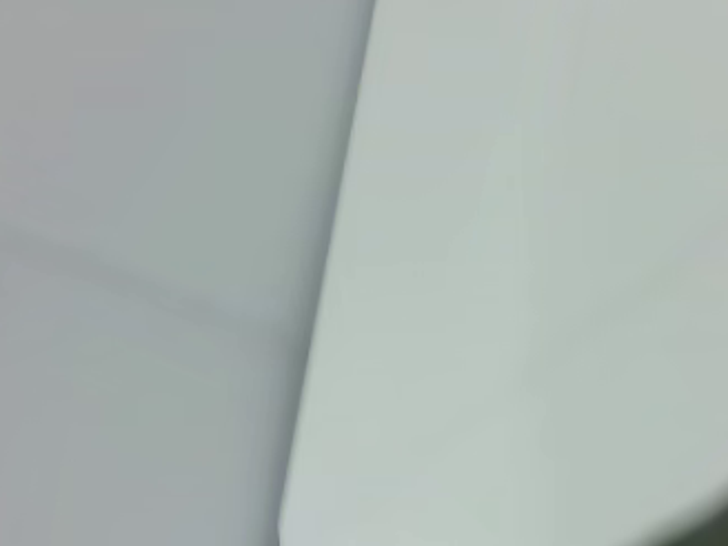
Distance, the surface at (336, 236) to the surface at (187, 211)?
~5.3 inches

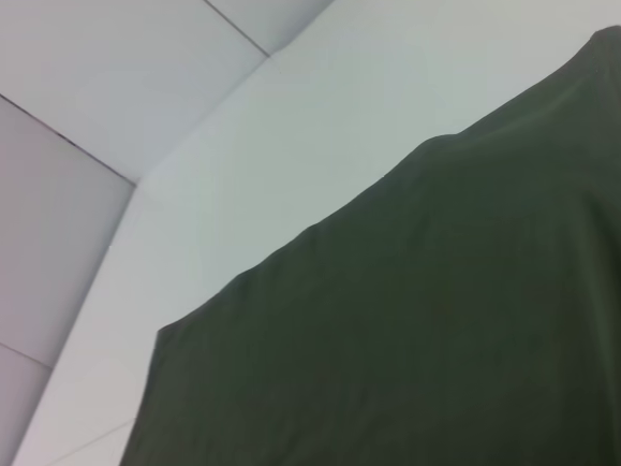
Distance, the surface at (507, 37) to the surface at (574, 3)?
~2.2 inches

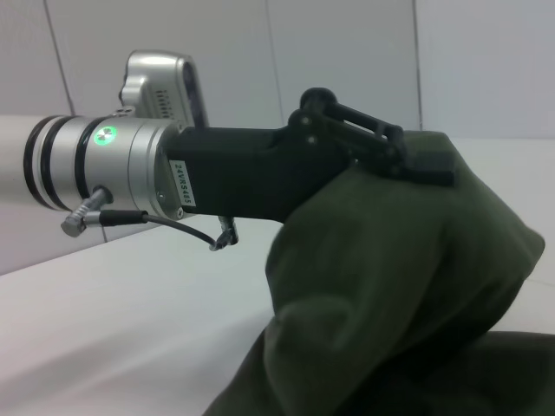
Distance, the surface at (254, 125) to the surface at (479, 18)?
~19.9 inches

